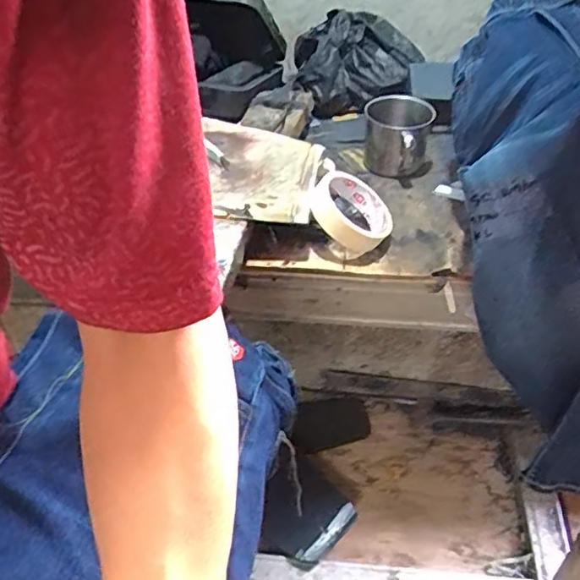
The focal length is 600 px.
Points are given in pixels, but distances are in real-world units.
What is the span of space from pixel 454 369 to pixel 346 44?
0.83 meters

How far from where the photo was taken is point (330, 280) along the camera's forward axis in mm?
636

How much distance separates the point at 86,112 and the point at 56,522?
0.27 meters

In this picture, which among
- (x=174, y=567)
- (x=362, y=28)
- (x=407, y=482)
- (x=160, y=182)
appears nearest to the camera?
(x=160, y=182)

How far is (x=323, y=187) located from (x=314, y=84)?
299mm

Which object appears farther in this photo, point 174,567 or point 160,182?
point 174,567

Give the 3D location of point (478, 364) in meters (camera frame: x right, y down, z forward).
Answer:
(0.436, 0.173, 1.390)

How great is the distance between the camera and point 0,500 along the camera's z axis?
1.304ft

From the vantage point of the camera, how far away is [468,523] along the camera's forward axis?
1.29 m

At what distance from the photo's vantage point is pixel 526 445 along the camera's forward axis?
1.35 m

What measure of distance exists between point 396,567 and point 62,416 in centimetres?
95.1

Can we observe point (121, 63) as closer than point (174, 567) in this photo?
Yes

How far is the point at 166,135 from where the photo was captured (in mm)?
244

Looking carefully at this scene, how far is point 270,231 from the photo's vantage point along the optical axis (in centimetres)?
65.2

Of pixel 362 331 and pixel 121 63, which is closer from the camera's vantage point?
pixel 121 63

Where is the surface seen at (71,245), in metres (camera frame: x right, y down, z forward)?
(-0.096, -0.020, 0.266)

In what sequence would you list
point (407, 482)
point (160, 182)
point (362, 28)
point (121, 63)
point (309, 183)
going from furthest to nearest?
1. point (407, 482)
2. point (362, 28)
3. point (309, 183)
4. point (160, 182)
5. point (121, 63)

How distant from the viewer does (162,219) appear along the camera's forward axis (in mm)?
258

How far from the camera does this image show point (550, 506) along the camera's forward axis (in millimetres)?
1224

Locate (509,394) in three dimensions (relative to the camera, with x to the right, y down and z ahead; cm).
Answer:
(50.1, 23.9, 137.5)

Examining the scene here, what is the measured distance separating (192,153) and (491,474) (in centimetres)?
131.3

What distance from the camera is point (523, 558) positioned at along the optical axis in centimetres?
118.1

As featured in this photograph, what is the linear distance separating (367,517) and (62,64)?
1.23m
